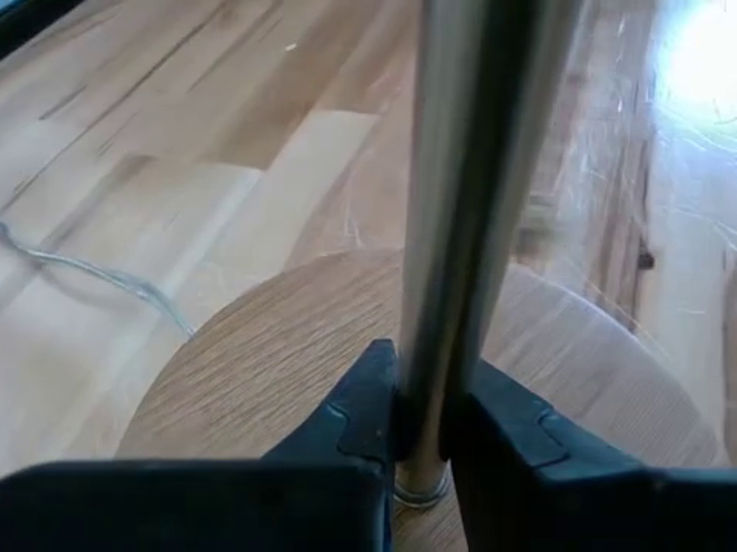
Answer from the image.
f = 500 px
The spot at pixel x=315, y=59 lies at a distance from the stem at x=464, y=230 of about 28 cm.
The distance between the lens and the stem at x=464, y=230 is 6 cm.
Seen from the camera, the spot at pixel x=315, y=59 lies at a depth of 30 cm.
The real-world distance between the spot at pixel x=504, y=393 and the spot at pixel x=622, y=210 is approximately 15 cm.
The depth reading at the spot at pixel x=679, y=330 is 16 cm.
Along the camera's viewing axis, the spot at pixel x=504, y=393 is 8 cm out.
